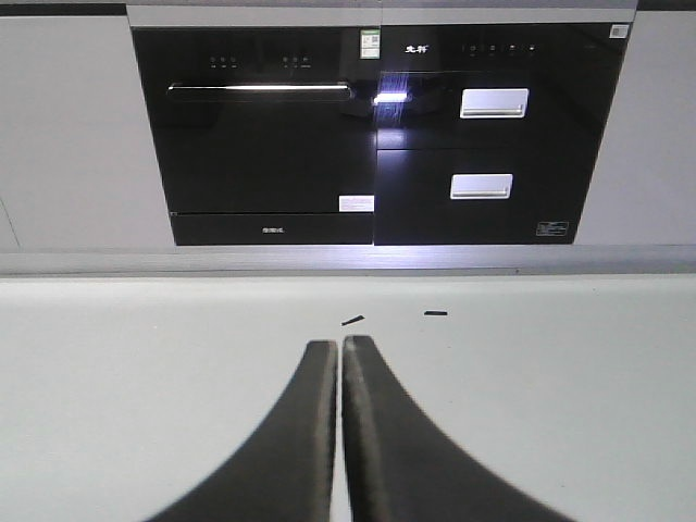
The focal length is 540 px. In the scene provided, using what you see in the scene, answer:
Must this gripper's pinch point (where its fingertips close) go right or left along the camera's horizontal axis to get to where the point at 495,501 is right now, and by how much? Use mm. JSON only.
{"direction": "right", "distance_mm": 18}

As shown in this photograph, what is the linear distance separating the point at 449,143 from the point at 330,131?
0.309m

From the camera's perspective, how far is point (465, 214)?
1.509 metres

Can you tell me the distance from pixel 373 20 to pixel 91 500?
1.135m

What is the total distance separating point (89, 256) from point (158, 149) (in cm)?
42.6

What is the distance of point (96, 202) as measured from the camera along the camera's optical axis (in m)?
1.478

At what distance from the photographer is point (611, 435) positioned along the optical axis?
1117 millimetres

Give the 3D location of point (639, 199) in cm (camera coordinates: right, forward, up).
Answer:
(82.8, 147.7, 10.6)

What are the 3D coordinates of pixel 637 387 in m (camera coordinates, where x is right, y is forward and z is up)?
(0.682, 1.227, -0.336)

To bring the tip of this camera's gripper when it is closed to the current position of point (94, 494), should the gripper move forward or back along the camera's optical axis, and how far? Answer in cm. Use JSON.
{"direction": "forward", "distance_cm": 89.4}

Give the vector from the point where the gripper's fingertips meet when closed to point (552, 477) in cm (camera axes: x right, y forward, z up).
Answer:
(41.5, 91.8, -42.6)

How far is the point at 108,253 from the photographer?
1.576 m

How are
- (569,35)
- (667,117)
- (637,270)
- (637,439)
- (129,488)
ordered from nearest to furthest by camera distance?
1. (129,488)
2. (637,439)
3. (569,35)
4. (667,117)
5. (637,270)

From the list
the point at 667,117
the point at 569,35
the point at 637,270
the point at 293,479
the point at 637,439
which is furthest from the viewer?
the point at 637,270

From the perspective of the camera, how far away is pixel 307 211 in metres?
1.501

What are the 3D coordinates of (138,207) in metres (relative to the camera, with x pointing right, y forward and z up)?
(-0.536, 1.486, 0.086)

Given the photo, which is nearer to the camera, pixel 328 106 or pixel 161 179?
pixel 328 106

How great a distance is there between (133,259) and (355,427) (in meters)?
1.608

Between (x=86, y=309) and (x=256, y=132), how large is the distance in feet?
2.206

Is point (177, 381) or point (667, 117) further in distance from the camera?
point (667, 117)

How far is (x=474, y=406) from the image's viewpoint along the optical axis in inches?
46.65

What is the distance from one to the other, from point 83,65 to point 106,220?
42.7cm

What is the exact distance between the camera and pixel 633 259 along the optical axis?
62.78 inches

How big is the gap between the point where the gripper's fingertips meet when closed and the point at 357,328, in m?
1.311

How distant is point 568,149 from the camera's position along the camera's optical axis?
55.12 inches

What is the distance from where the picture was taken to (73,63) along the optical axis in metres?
1.271

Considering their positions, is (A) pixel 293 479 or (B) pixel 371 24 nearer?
(A) pixel 293 479
